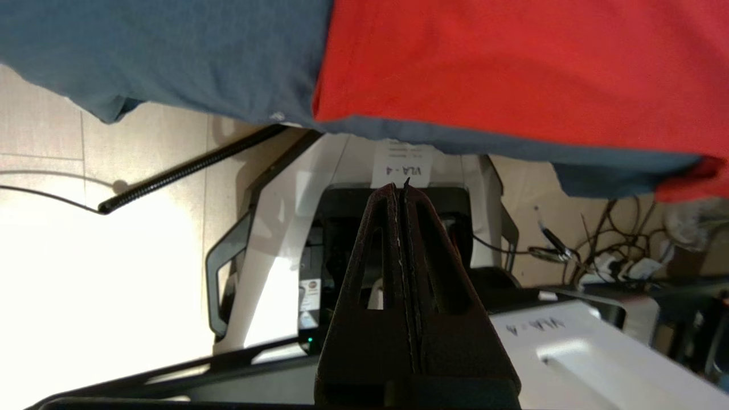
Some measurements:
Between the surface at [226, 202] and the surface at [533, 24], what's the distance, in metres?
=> Approximately 0.657 m.
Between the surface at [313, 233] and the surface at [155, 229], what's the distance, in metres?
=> Approximately 0.340 m.
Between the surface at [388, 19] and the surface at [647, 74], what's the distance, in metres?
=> Approximately 0.208 m.
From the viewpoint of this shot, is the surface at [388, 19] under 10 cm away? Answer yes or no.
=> No.
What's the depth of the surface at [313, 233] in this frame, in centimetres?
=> Approximately 60.6 cm.
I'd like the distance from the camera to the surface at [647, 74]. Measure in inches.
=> Approximately 10.6 in.
